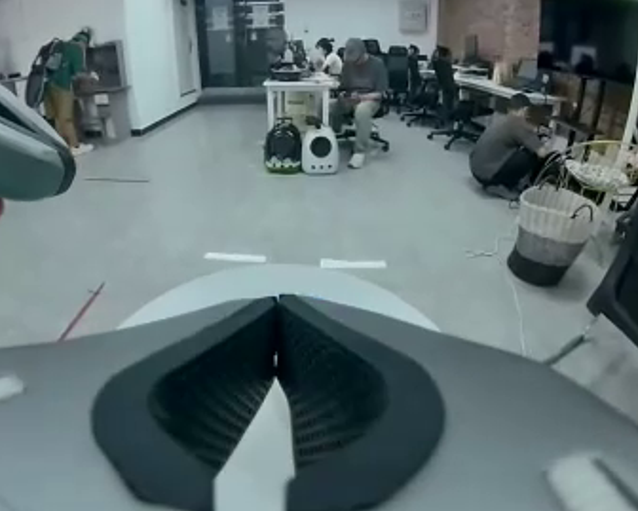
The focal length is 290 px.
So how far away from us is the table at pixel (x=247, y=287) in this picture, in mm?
Around 484 mm.
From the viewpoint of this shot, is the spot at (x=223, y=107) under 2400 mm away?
no
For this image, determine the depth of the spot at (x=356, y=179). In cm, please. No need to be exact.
About 226 cm.
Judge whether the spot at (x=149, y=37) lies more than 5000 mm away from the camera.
no
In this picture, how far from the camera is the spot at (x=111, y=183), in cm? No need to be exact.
Roughly 202 cm.
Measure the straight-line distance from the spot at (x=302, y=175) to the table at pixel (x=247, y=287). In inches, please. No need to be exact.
The distance is about 76 in.
